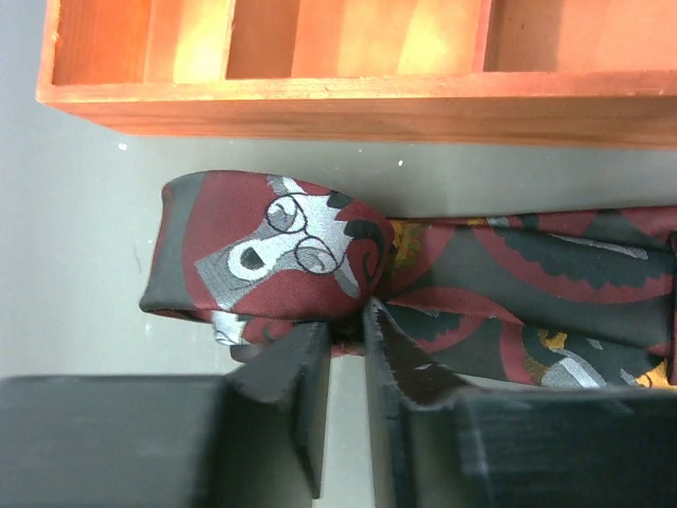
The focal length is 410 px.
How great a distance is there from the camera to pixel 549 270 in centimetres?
13.4

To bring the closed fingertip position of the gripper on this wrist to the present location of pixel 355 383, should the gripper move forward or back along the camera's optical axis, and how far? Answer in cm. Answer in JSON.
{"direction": "forward", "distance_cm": 2.2}

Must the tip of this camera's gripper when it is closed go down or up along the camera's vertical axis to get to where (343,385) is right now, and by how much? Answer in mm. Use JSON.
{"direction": "down", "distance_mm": 36}

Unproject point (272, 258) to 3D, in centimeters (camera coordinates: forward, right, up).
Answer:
(11.4, -2.0, -0.1)

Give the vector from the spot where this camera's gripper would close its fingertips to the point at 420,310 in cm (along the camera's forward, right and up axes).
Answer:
(0.6, 2.8, -0.2)

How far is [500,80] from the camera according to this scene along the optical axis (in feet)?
0.360

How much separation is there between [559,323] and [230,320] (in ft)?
0.339

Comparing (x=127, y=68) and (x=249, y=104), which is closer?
(x=249, y=104)

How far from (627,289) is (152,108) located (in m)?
0.178

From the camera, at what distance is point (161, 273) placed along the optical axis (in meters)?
0.121

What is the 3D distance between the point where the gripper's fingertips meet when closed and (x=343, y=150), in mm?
68

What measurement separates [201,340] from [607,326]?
166 mm

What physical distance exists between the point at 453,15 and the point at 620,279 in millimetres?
114

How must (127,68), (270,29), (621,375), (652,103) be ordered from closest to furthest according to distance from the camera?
(652,103)
(621,375)
(270,29)
(127,68)

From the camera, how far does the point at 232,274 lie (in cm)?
11.3

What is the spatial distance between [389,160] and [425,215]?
0.089ft

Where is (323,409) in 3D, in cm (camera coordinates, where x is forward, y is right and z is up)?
(12.1, -0.6, -4.5)

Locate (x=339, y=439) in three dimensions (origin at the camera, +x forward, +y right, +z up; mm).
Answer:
(173, -2, -78)

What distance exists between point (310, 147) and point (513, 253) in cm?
9.5

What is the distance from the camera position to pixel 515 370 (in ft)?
0.477

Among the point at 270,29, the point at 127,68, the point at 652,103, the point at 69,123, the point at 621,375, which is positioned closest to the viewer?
the point at 652,103

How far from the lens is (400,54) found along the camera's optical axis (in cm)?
16.5

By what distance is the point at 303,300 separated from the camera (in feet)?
0.373

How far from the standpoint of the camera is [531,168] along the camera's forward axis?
0.496ft

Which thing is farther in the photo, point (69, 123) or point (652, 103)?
point (69, 123)

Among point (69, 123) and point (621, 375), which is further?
point (69, 123)

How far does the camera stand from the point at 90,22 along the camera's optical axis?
6.98 inches
